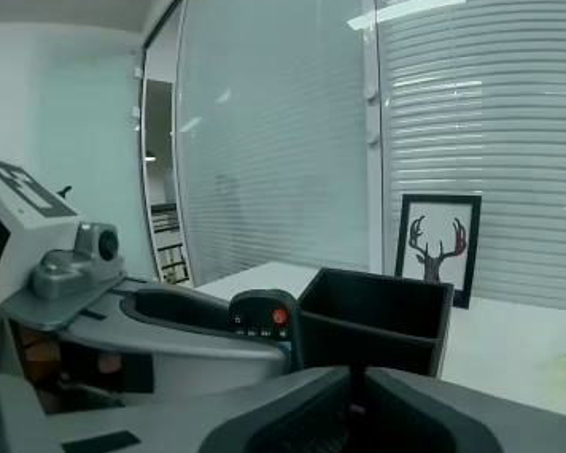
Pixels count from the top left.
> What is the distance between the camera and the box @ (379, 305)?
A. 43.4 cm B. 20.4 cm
B.
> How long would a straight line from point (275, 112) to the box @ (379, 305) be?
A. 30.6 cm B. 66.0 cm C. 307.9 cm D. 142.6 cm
B.
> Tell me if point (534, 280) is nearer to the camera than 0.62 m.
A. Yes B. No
A.
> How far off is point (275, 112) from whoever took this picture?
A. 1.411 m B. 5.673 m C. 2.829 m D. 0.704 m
D.
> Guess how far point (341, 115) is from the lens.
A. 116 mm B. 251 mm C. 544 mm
C.
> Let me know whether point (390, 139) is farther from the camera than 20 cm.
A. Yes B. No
A.
